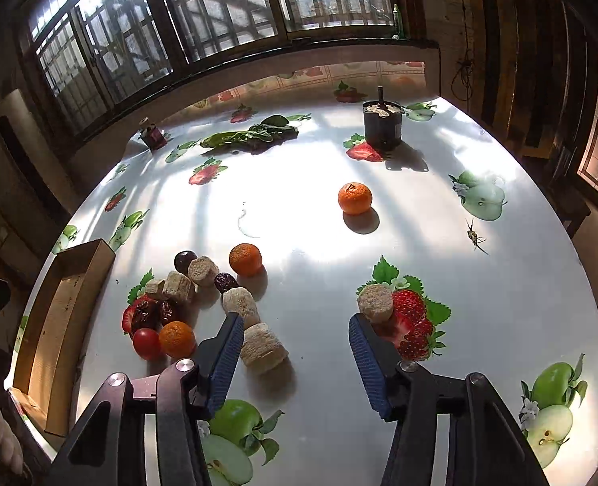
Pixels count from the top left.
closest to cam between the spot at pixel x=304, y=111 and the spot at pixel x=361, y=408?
spot at pixel x=361, y=408
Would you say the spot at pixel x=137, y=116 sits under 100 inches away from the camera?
Yes.
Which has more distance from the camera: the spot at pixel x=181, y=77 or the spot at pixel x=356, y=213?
spot at pixel x=181, y=77
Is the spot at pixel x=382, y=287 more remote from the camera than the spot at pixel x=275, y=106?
No.
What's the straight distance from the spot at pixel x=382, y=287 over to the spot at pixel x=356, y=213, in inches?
3.7
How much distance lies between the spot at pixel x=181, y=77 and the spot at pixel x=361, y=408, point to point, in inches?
64.1
